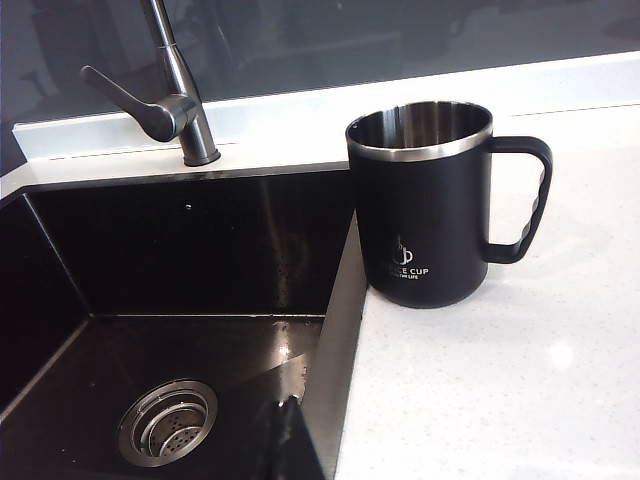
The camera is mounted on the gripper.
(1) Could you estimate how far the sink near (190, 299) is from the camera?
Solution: About 22.9 inches.
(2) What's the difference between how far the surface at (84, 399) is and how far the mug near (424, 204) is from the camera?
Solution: About 9.2 inches.
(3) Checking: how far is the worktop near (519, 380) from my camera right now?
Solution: About 9.3 inches.
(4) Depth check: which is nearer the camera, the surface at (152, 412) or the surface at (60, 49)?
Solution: The surface at (152, 412).
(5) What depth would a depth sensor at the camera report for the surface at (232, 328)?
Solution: About 21.7 inches.
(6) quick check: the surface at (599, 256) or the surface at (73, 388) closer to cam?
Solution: The surface at (599, 256).
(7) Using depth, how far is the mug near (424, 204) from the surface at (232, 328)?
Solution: About 14.4 inches.
